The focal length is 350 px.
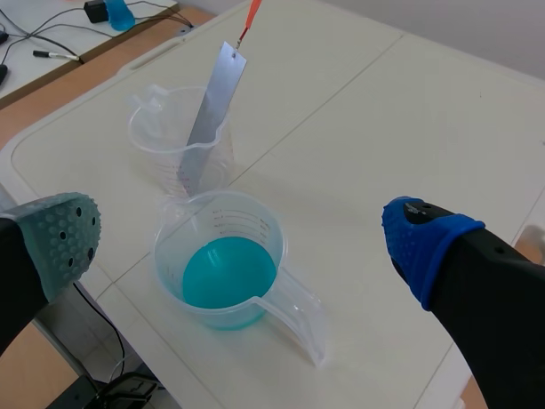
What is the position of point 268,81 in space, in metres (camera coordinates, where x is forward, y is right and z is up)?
(0.480, -0.005, 0.171)

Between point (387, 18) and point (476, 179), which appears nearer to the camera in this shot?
point (476, 179)

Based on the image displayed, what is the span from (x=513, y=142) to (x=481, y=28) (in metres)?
0.286

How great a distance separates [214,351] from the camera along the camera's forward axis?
0.948ft

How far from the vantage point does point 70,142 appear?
0.430 m

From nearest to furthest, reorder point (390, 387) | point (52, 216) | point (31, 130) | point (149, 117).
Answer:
point (52, 216) → point (390, 387) → point (149, 117) → point (31, 130)

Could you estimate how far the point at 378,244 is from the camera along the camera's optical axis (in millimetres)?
337

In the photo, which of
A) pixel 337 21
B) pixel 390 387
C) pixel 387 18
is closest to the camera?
pixel 390 387

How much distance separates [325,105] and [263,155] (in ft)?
0.372

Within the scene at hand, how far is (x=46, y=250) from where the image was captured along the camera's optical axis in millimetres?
90

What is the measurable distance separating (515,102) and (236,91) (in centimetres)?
35.8

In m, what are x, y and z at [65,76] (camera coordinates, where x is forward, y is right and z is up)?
(0.877, -0.530, 0.327)

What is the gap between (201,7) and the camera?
1017 millimetres

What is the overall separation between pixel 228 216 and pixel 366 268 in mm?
139

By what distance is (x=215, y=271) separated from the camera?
1.000ft

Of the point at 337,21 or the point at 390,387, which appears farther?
the point at 337,21

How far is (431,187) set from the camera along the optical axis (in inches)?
14.54

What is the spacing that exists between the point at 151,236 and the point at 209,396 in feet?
0.528

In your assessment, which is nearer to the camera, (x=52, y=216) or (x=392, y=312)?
(x=52, y=216)

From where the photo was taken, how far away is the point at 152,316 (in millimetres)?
307

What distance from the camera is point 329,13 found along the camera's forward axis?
0.568m

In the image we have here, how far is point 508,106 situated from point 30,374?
2.402 ft

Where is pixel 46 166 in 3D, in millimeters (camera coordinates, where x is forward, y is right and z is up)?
(411, -270, 45)
